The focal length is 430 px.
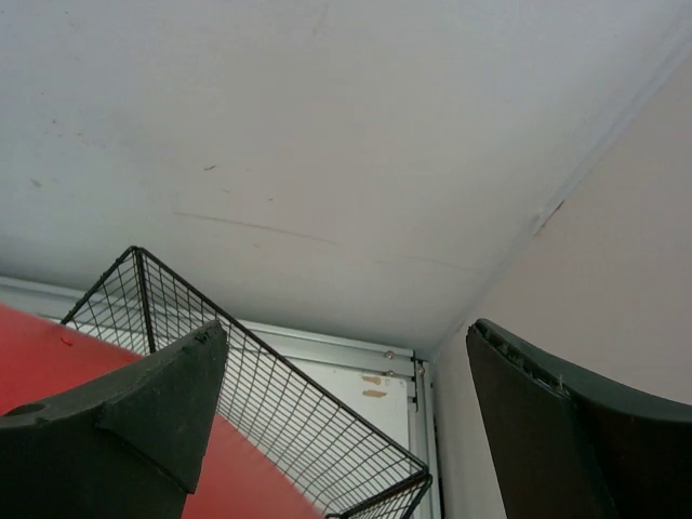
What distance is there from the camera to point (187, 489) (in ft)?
0.367

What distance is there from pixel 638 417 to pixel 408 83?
0.307 meters

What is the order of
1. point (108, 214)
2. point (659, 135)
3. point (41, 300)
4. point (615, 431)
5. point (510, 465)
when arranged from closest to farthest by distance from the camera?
1. point (615, 431)
2. point (510, 465)
3. point (659, 135)
4. point (108, 214)
5. point (41, 300)

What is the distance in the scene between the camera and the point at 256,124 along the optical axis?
0.356m

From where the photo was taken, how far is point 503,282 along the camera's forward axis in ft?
1.570

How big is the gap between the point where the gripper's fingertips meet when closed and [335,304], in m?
0.402

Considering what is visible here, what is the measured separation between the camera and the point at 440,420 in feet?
1.863

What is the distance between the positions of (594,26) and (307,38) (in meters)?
0.198

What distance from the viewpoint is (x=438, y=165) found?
0.382m

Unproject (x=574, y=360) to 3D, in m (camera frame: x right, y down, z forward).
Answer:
(0.187, 0.082, 0.353)

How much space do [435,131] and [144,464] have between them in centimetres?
32.8

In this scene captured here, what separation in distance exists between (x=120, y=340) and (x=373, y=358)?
313 mm

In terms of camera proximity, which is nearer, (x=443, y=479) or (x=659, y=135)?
(x=659, y=135)

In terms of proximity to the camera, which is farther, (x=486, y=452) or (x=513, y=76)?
(x=486, y=452)

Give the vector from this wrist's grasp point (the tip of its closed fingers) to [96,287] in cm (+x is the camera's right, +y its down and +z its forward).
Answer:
(-17.3, -0.6, 14.2)

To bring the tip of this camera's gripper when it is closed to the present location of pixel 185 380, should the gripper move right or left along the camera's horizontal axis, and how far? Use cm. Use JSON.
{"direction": "left", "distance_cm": 4.1}

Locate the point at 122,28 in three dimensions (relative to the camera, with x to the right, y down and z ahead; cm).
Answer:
(-16.2, -16.5, 29.7)

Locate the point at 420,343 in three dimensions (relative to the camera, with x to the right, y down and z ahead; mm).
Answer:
(99, 117, 613)

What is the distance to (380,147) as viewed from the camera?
0.370m

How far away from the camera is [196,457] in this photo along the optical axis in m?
0.118

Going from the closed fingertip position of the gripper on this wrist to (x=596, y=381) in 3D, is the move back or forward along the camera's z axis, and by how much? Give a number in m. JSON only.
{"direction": "back", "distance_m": 0.060}

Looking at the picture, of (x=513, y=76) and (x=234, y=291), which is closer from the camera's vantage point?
(x=513, y=76)

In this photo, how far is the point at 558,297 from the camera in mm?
384

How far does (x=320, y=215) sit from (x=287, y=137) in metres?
0.095

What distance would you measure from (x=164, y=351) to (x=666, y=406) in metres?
0.110

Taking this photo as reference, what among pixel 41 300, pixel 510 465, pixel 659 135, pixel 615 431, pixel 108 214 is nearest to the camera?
pixel 615 431

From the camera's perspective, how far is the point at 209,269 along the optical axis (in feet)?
1.652
